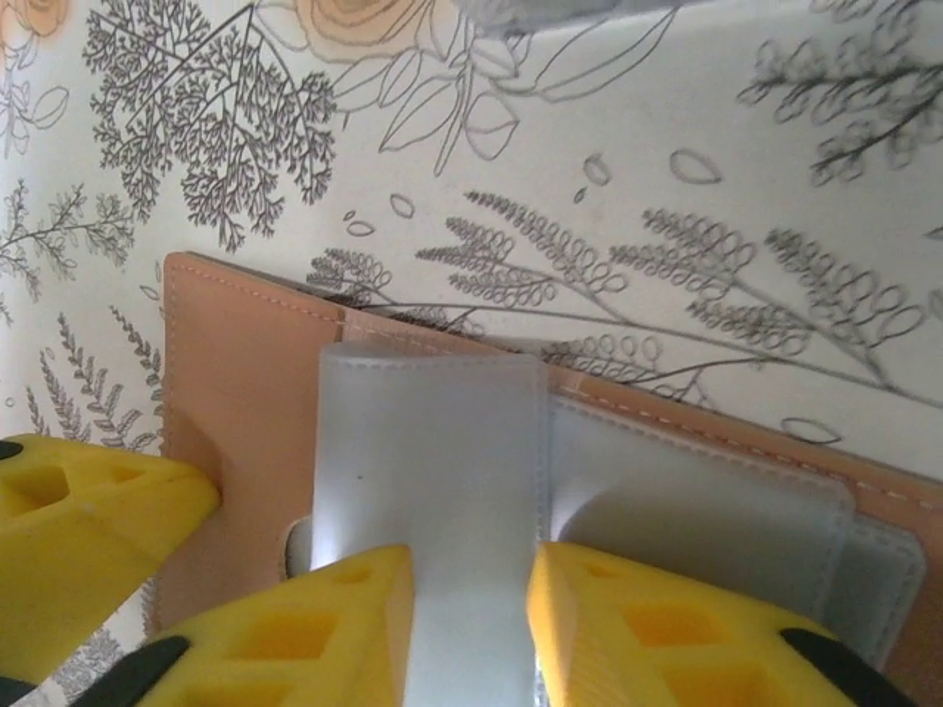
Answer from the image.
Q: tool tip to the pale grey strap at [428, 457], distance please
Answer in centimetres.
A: 2.1 cm away.
